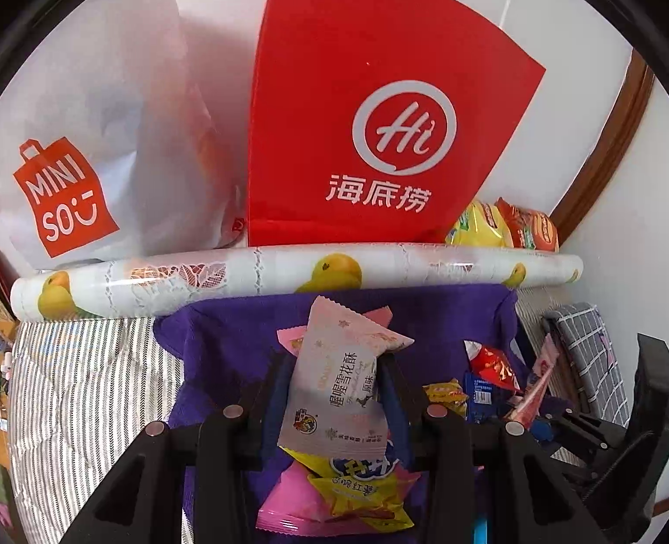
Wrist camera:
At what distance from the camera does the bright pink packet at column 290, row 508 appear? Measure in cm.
11.5 centimeters
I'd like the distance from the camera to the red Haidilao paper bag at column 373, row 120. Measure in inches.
6.6 inches
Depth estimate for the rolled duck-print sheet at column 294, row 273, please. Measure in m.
0.197 meters
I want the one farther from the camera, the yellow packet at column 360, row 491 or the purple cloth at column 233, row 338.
the purple cloth
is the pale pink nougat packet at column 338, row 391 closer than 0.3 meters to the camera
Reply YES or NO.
YES
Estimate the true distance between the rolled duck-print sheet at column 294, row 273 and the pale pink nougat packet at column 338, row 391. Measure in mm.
110 millimeters
